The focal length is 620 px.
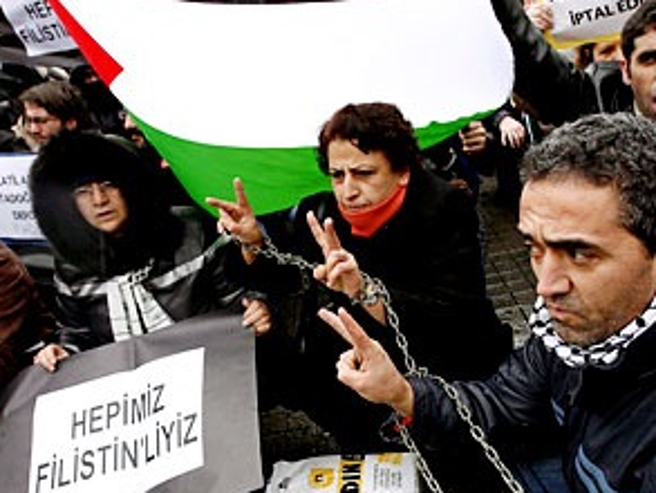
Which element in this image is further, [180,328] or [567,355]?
[180,328]

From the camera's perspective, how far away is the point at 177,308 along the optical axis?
3.07 m

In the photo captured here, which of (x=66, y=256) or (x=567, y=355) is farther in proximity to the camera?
(x=66, y=256)

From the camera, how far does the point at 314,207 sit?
309 centimetres

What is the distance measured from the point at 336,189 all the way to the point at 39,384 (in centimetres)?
161

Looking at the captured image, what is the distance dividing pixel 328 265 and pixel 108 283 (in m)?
1.39

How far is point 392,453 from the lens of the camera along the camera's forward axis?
2879 millimetres

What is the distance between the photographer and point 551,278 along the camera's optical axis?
4.67 ft

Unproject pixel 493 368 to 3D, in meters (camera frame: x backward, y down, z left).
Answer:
(-2.80, 0.57, -0.77)

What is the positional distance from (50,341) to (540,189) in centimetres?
286

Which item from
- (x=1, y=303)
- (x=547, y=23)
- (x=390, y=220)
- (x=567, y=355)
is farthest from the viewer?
(x=547, y=23)

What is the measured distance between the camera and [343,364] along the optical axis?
1.92 meters

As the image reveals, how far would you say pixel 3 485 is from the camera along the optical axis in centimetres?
263

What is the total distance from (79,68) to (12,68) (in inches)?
51.1

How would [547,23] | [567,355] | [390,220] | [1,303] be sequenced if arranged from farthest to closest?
[547,23]
[1,303]
[390,220]
[567,355]

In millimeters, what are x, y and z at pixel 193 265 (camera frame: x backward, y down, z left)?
(-3099, 106, 647)

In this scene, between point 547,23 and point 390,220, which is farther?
point 547,23

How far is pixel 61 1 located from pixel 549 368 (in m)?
2.44

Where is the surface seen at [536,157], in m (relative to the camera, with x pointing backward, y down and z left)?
(-1.51, -0.21, -0.51)

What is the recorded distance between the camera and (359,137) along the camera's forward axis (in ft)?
8.12

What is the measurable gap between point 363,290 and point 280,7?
128 cm

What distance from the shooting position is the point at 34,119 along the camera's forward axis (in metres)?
4.19

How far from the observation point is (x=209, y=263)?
3.13 metres
